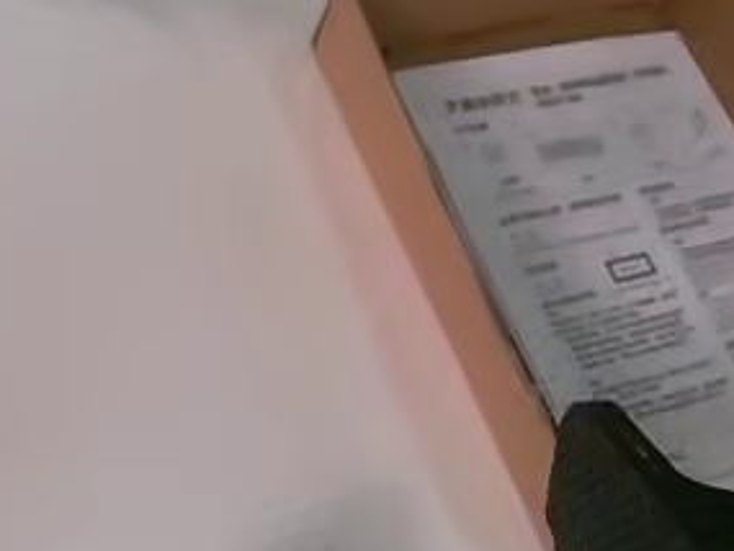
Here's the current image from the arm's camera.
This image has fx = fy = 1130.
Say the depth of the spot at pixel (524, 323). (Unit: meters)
0.454 metres
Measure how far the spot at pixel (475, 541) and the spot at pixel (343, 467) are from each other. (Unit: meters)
0.052 metres
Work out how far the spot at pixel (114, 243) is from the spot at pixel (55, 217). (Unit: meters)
0.024 metres
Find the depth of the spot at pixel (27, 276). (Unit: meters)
0.391 metres
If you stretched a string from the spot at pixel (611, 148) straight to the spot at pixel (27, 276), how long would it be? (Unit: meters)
0.257 metres
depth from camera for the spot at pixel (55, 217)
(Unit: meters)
0.408 metres
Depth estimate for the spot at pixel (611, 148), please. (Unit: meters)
0.512 metres
